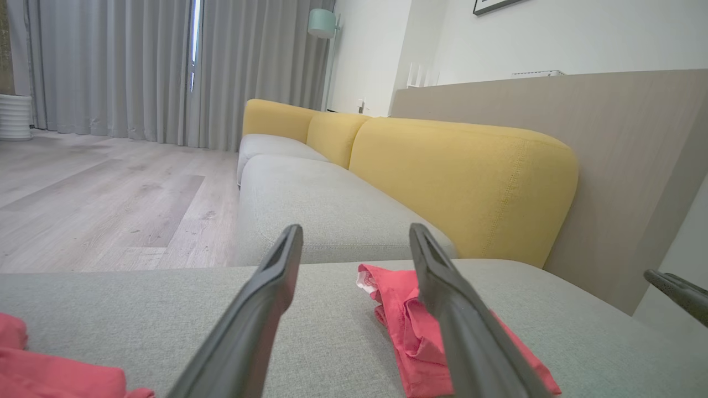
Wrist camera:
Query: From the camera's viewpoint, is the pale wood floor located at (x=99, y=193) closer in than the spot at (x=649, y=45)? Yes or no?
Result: No
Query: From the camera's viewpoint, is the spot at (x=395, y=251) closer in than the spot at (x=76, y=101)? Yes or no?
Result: Yes
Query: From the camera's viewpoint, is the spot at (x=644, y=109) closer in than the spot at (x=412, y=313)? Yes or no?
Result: No
